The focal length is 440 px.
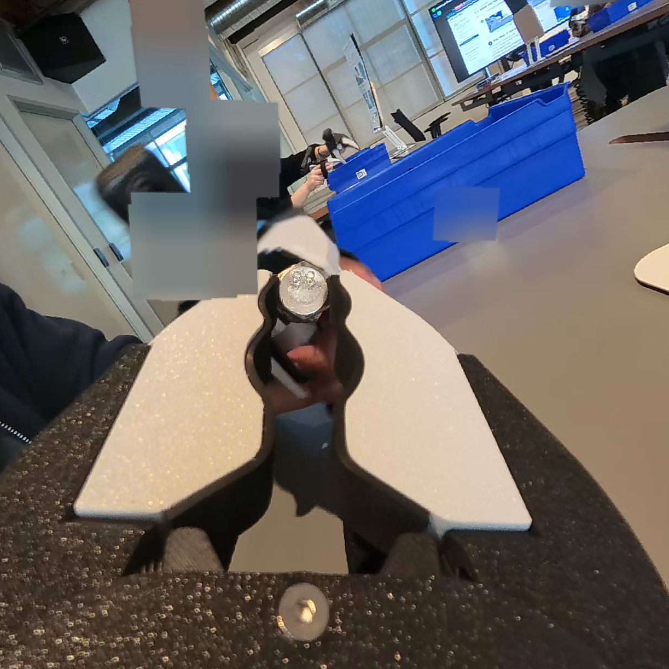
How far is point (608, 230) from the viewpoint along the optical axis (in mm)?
366

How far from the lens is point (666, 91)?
2.158ft

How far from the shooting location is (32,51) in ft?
10.70

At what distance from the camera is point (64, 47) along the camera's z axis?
11.030 ft

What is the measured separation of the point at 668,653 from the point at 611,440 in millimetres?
161

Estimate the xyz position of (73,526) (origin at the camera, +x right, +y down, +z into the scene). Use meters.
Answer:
(-0.037, 0.026, 0.060)

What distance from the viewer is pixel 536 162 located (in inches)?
19.21

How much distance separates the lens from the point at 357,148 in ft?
7.93

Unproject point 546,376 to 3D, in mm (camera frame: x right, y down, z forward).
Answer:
(113, 21, 253)

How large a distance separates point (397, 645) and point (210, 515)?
0.104 feet

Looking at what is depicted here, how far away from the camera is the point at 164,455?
7.1 cm

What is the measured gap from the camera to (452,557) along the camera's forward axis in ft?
0.22

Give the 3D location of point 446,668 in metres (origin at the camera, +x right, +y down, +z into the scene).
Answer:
(0.011, 0.034, 0.050)

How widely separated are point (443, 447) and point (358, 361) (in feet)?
0.08

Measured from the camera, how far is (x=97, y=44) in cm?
357.6
